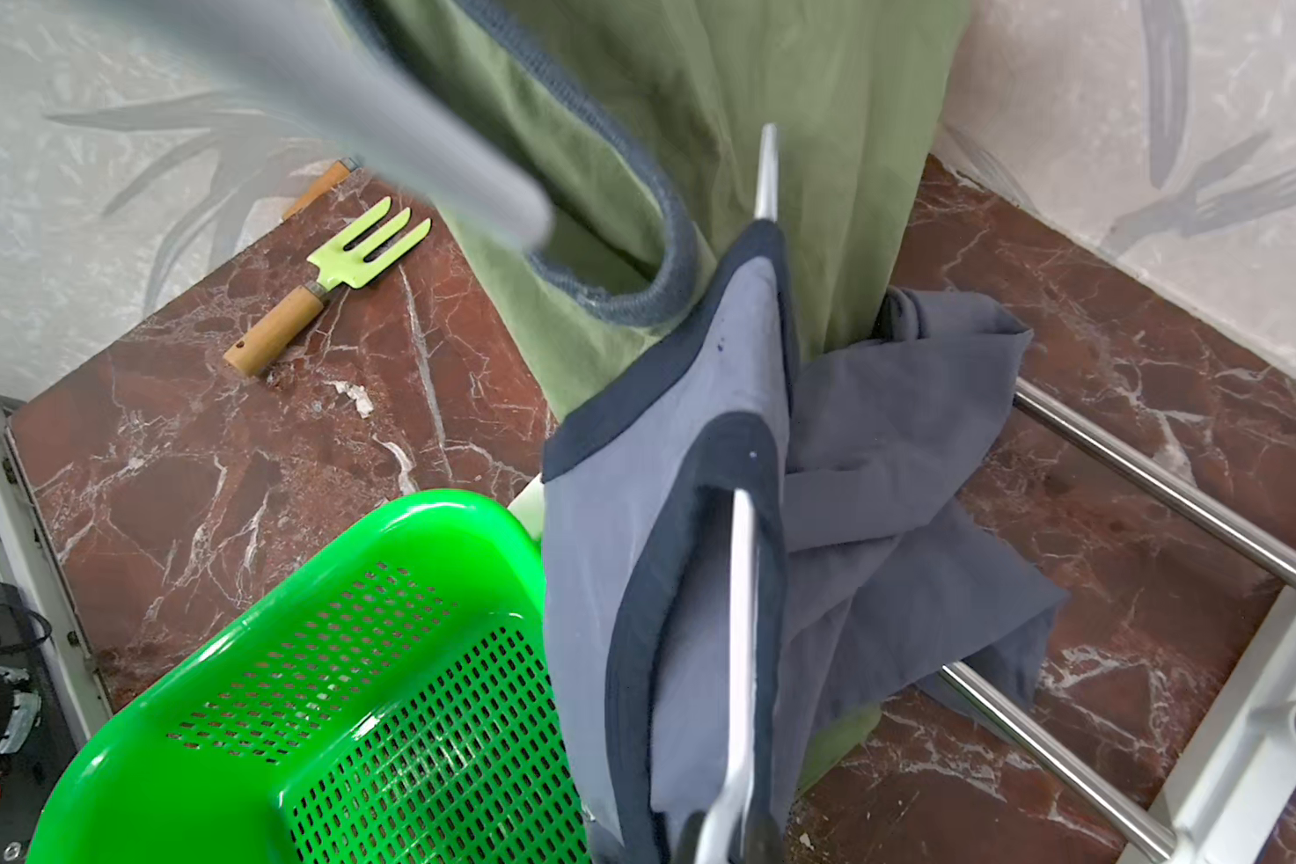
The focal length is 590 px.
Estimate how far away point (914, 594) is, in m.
0.330
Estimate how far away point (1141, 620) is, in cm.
34.7
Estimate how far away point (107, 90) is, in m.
0.471
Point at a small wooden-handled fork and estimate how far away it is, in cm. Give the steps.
Pixel: (343, 262)
Edge pixels: (227, 360), (409, 212)
Size in the image = √((409 - 227)² + (360 - 212)²) = 235 px
True size ≈ 18.6 cm
Distance = focal length · true size / size in the image = 590 · 18.6 / 235 = 46.7 cm
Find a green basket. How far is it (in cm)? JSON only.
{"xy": [308, 849], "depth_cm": 34.7}
